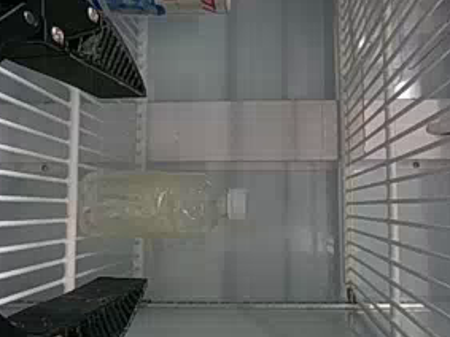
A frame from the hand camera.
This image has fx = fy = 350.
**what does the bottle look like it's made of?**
Clear plastic

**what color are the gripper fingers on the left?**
Black

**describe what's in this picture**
A clear bottle lies on its side between white wire racks, with black ridged gripper fingers at the left edge and part of some colorful packaging at the top.

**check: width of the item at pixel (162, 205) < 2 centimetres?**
No

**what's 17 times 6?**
102

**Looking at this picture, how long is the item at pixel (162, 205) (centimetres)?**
14.7 centimetres

